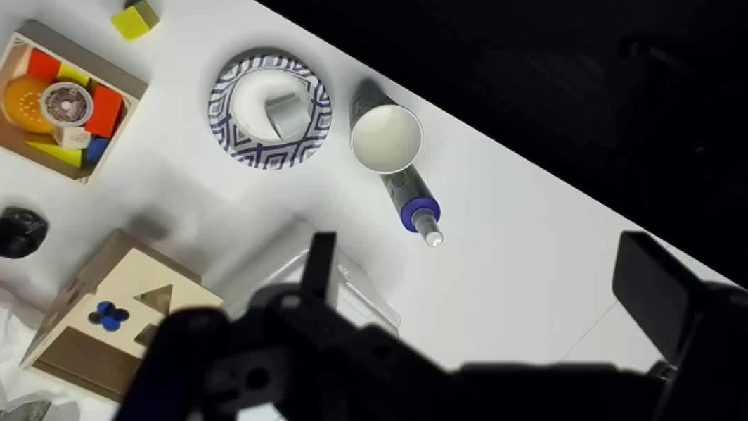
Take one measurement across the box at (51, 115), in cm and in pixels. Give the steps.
True size ≈ 14.7 cm
Opposite edges: (30, 160), (85, 49)
Size in pixels = √((85 − 30)² + (160 − 49)²) = 124 px
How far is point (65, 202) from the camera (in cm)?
68.0
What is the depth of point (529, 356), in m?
1.03
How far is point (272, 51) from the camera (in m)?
0.65
